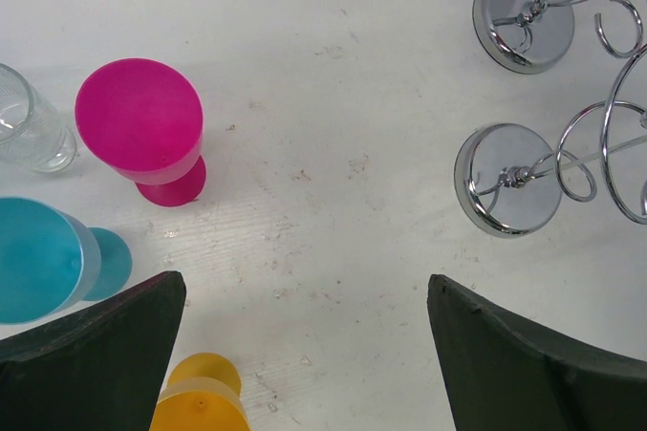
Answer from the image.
Along the tool axis, the blue cup located at column 24, row 263 sits beyond the tool tip by 8.7 cm.
Right now, the magenta cup located at column 140, row 110 is 20.9 cm from the gripper tips.
In the photo, the blue cup located at column 24, row 263 is found to the left of the gripper.
